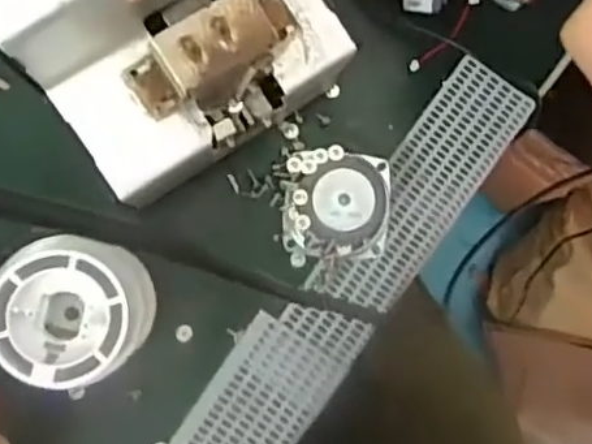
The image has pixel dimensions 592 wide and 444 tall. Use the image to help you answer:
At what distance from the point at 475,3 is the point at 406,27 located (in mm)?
41

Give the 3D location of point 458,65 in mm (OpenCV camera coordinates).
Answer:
(90, -86, 412)

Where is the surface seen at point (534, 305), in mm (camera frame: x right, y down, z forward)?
(320, 112, 1003)

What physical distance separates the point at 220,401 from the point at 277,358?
0.036 m

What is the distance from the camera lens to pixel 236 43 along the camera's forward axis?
0.986 ft

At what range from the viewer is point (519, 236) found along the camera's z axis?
105.8cm

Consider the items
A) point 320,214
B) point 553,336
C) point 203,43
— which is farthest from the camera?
point 553,336

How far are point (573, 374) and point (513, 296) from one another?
0.420ft

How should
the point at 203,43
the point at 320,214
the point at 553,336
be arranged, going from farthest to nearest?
the point at 553,336 > the point at 320,214 > the point at 203,43

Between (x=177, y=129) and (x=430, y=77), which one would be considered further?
(x=430, y=77)

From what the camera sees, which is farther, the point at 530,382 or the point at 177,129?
the point at 530,382

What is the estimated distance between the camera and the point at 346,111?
0.407m

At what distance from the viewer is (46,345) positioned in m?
0.317

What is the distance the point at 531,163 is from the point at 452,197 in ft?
1.744

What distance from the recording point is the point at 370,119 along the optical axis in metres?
0.407

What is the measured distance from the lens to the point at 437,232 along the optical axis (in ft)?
1.322

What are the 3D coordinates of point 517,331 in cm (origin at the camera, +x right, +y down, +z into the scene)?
(30.3, 15.0, 102.4)

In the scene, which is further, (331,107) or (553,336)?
(553,336)

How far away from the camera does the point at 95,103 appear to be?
1.039 ft

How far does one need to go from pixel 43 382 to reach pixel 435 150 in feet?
0.742

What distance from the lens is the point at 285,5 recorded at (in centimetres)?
32.6

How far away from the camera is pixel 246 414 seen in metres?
0.392

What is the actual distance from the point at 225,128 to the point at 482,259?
0.823 meters
